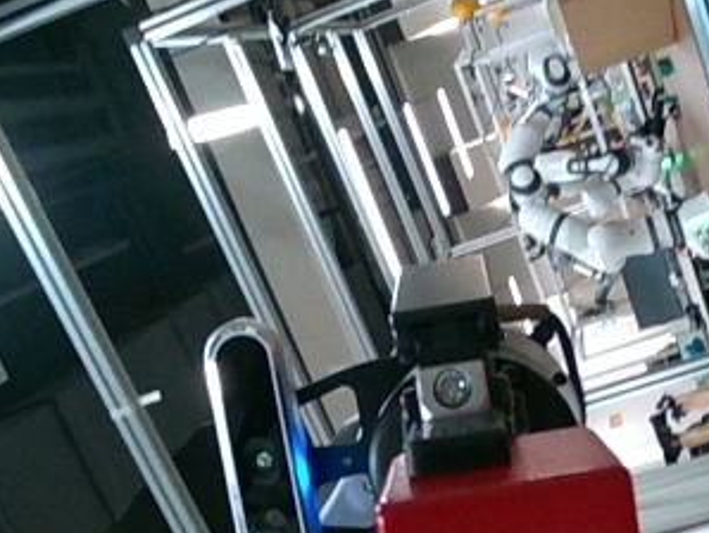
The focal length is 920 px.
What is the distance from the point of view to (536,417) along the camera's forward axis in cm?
37.9

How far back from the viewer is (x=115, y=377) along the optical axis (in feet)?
5.191

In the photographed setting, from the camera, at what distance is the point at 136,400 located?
5.273 feet

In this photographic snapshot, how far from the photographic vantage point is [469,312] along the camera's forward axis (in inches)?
13.79

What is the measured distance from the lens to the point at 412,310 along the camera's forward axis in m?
0.354

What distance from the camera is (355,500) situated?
1.324 ft

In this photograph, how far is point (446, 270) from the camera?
38.2 cm

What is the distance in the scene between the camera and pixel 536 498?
0.265 m

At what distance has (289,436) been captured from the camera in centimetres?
40.0
